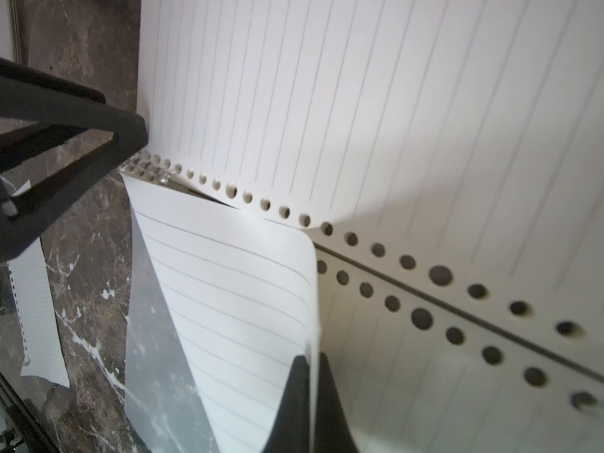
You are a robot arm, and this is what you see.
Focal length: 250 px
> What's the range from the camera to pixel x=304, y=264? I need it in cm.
10 cm
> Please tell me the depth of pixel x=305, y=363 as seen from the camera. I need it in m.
0.09 m
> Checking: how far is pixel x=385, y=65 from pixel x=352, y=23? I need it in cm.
2 cm
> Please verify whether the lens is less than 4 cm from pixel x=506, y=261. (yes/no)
no
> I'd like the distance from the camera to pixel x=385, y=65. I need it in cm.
8 cm
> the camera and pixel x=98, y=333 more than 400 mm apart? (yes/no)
no
